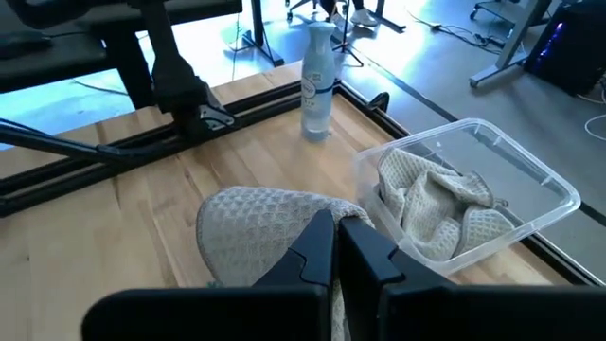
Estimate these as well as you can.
### Tell me the distance from the camera to point (346,56). Roughly is fine.
Roughly 9 feet

### Would you say point (333,132) or point (412,62) is farther from the camera?
Point (412,62)

### Which is at a greater distance from the camera, point (22,206) or point (360,68)?
Point (360,68)

### Which is more close to camera, point (261,241) or point (19,105)?
Point (261,241)

### If I drew a straight line from point (412,62) to point (333,132), how long would it be? Roughly is fine.
Roughly 8 feet

### Give me the direct distance from point (22,206) to point (360,68). Roughly is fine.
Roughly 8 feet

